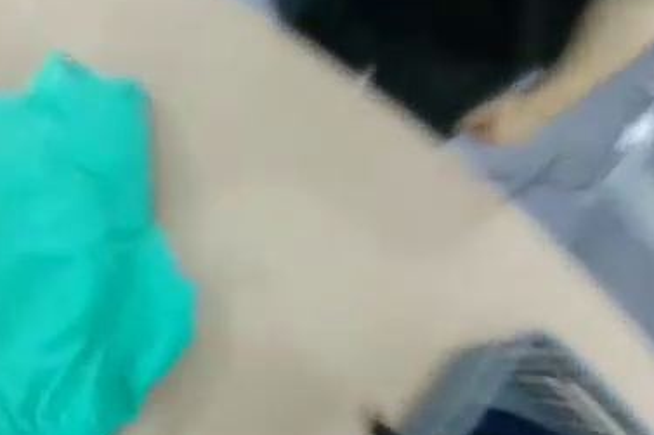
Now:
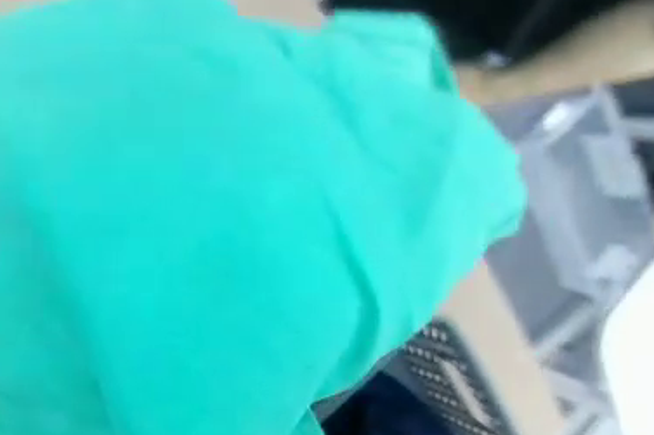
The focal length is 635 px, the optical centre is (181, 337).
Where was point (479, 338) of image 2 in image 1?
[603, 357]
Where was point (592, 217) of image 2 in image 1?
out of view
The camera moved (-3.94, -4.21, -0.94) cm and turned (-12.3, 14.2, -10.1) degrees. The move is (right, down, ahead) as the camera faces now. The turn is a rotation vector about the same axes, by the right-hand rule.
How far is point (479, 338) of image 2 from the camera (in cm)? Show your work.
In image 1: (603, 357)
Lens distortion: too large to triangulate
Depth ≈ 59.3 cm
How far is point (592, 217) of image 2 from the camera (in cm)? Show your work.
In image 1: out of view, so can't triangulate
Depth ≈ 162.8 cm
